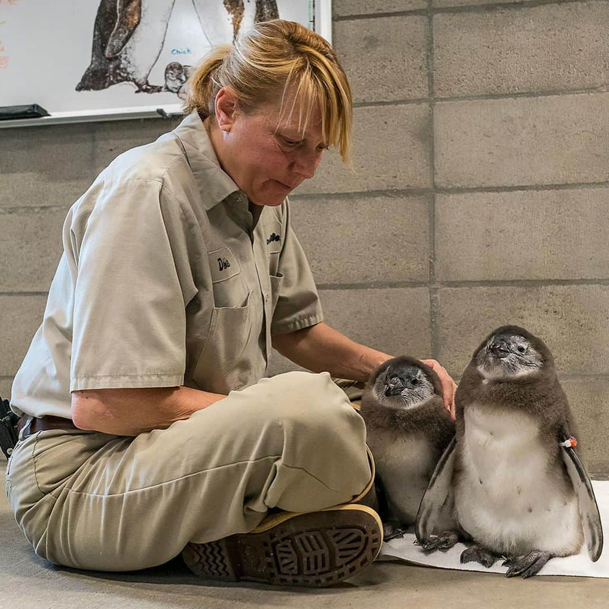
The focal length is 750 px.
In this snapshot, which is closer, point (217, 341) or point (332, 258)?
point (217, 341)

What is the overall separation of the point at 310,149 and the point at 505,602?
90cm

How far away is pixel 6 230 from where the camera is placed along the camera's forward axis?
252 centimetres

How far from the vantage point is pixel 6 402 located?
1797 mm

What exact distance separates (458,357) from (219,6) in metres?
1.33

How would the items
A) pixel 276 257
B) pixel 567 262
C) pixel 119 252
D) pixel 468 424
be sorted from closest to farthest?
1. pixel 119 252
2. pixel 468 424
3. pixel 276 257
4. pixel 567 262

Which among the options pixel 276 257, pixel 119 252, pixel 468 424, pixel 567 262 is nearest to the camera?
pixel 119 252

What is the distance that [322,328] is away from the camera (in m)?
2.00

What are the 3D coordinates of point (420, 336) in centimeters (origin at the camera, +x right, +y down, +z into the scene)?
(36, 10, 229)

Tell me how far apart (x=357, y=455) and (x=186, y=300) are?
432 mm

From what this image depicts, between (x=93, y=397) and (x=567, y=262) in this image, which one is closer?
(x=93, y=397)

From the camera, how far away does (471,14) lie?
2268 millimetres

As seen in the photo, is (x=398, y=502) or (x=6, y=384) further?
(x=6, y=384)

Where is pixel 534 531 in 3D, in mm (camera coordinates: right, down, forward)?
(450, 446, 1466)

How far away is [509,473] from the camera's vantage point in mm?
1474

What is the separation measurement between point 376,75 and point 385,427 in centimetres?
122

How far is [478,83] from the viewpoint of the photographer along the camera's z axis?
7.45ft

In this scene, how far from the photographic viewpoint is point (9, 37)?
249 centimetres

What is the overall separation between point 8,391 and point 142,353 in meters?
1.46

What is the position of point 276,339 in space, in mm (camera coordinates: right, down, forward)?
(-76, 95, 2034)

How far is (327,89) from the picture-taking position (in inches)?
56.1

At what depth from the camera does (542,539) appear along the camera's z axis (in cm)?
146

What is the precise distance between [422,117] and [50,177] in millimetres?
1239
